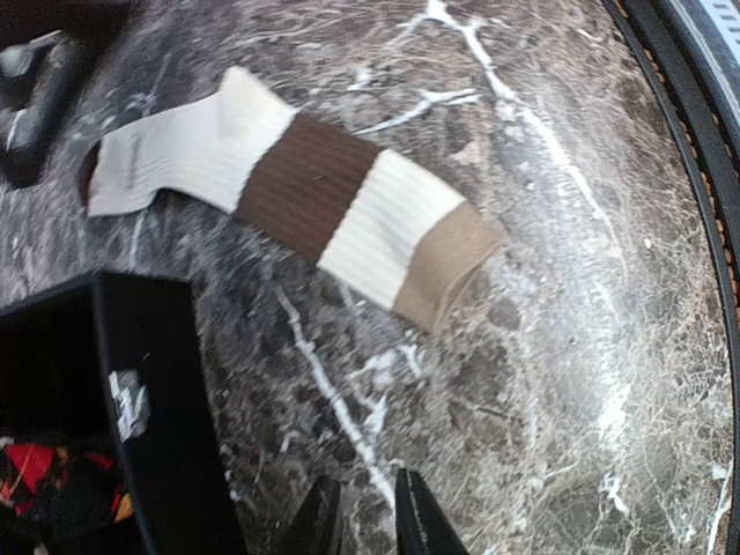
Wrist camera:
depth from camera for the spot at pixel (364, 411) 198 millimeters.
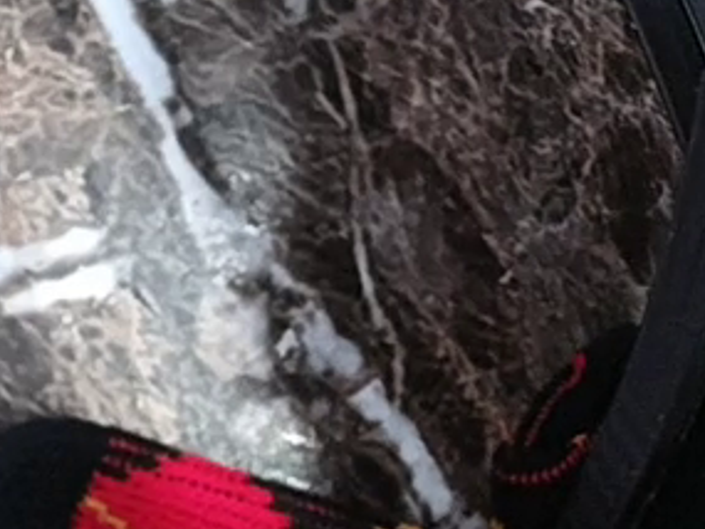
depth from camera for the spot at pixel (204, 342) 110 millimeters.
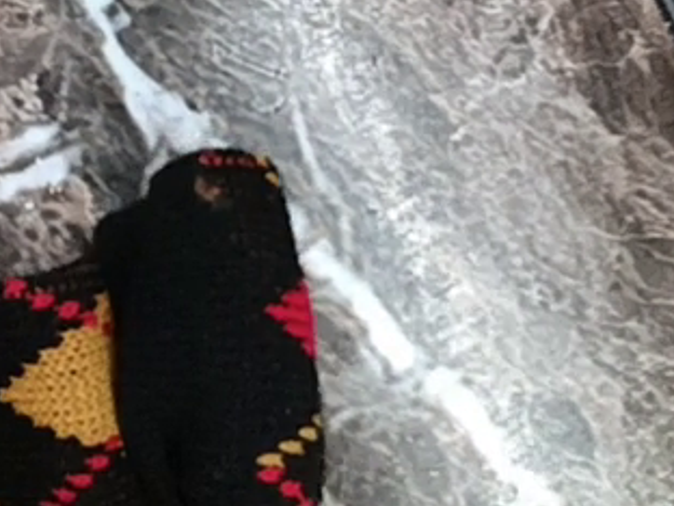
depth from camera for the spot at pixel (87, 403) 95 millimeters.
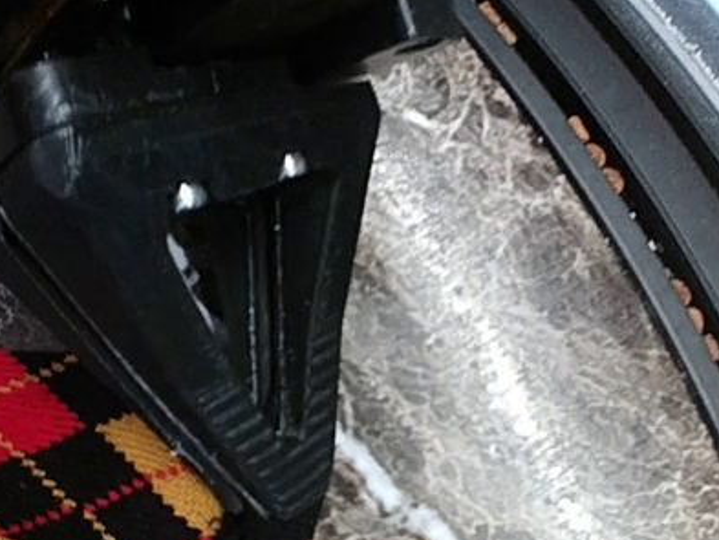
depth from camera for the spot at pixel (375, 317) 141 millimeters.
